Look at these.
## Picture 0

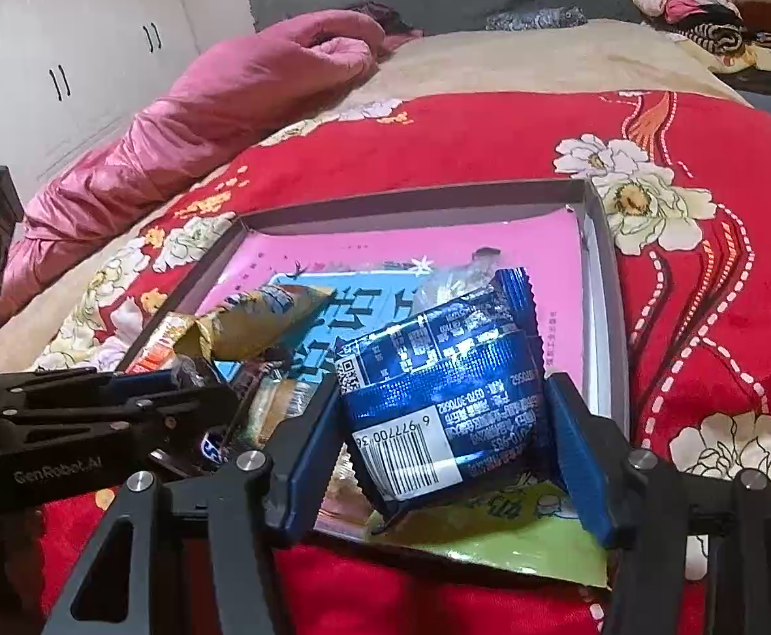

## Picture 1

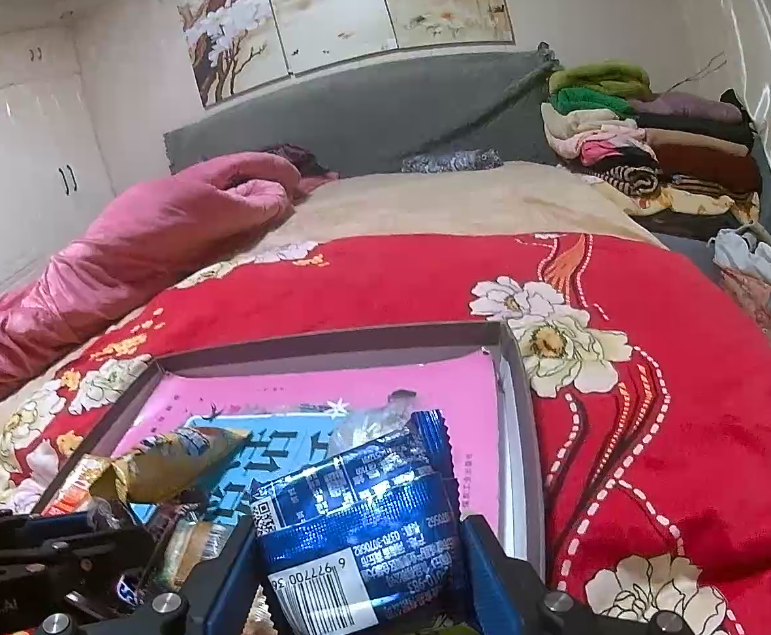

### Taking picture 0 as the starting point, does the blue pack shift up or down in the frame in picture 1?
down

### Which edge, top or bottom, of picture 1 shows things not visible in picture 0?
top

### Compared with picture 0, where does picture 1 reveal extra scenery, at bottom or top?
top

